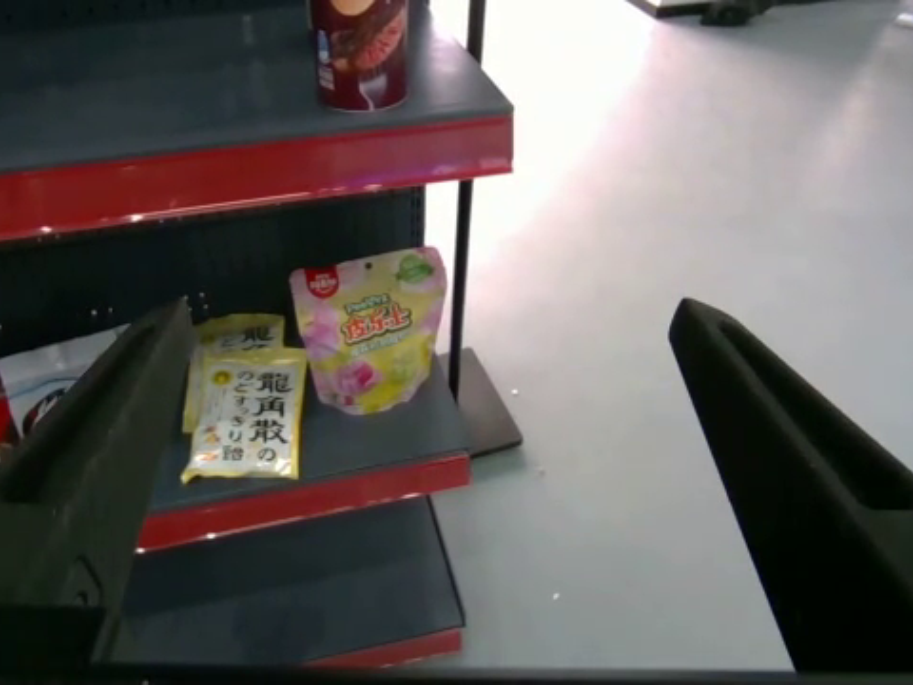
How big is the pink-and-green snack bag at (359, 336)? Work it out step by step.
Physical span ≈ 15.6 cm
Endpoints: (307, 346), (438, 322)
Span in the image = √((438 − 307)² + (346 − 322)²) = 133 px
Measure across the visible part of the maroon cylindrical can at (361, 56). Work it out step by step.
Physical span ≈ 6.0 cm
Endpoints: (316, 56), (406, 56)
Span in the image = 406 − 316 = 90 px
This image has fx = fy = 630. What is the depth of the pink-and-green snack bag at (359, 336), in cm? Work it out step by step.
Depth = focal length × physical span ÷ span in the image = 630 × 15.6 ÷ 133 = 73.9 cm
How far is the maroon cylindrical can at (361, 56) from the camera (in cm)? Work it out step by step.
Depth = focal length × physical span ÷ span in the image = 630 × 6.0 ÷ 90 = 42.0 cm
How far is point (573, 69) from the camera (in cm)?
272.0
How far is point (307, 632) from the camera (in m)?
1.016
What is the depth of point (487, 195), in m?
2.087
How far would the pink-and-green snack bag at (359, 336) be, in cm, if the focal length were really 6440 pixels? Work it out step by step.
Depth = focal length × physical span ÷ span in the image = 6440 × 15.6 ÷ 133 = 755.4 cm
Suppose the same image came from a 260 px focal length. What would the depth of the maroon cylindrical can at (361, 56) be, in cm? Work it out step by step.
Depth = focal length × physical span ÷ span in the image = 260 × 6.0 ÷ 90 = 17.3 cm
